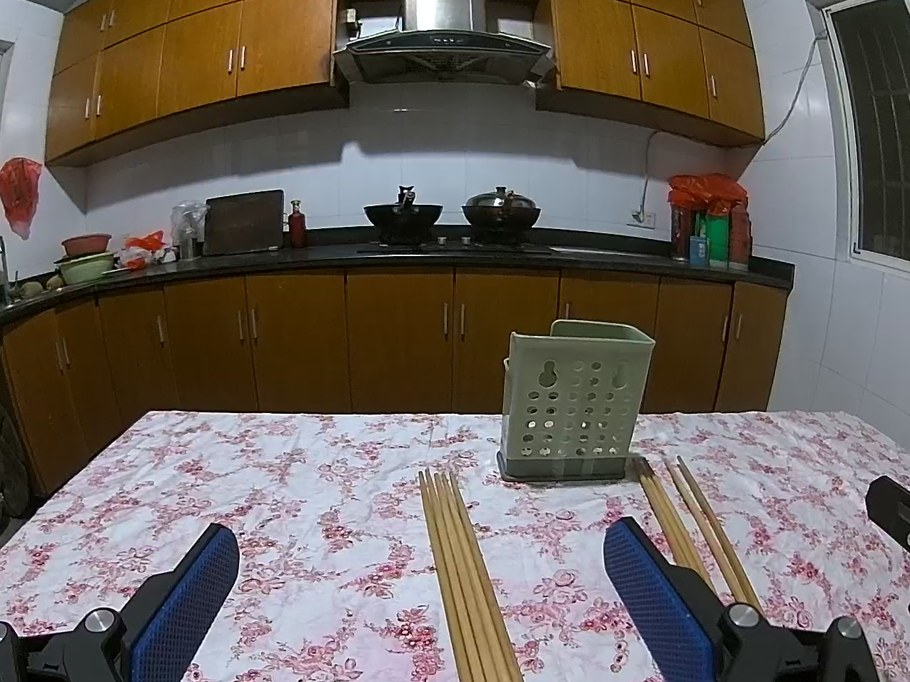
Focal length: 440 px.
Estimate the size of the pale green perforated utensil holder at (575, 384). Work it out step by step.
Actual size ≈ 15.7 cm
Edge pixels: (571, 480), (581, 321)
Apparent size = √((581 − 571)² + (480 − 321)²) = 159 px
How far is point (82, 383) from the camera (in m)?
1.436
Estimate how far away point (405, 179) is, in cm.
186.9
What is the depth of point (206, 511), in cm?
35.3
